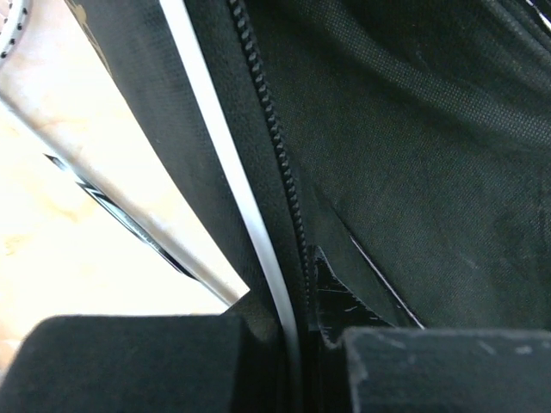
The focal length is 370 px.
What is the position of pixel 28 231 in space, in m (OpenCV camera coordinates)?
(-0.155, 0.015, 0.245)

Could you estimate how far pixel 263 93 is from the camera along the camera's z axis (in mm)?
77

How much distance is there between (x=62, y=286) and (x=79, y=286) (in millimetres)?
10

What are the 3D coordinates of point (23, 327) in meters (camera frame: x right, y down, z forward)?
(-0.159, 0.077, 0.245)

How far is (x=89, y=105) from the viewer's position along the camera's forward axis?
248 millimetres

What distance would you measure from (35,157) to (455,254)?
29.0 centimetres

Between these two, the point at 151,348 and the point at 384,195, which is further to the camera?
the point at 384,195

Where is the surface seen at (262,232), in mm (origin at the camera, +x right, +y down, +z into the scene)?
(-3, 6, 85)

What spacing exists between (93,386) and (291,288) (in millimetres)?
54

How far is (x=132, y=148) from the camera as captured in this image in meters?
0.252

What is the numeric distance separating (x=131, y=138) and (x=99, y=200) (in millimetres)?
45

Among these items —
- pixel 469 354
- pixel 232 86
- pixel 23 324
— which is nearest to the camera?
pixel 469 354

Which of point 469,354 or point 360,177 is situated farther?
point 360,177

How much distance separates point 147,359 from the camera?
3.4 centimetres

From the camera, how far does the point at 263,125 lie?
0.079m

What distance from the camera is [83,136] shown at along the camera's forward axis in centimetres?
24.8

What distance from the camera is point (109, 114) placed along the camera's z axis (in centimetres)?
24.9

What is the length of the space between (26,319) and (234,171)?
235 millimetres

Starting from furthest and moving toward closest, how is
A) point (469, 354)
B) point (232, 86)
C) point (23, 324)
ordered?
1. point (23, 324)
2. point (232, 86)
3. point (469, 354)

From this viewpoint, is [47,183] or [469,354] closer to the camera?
[469,354]

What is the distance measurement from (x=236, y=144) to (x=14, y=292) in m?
0.236

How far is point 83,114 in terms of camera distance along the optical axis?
24.8 centimetres

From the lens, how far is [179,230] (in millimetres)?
257
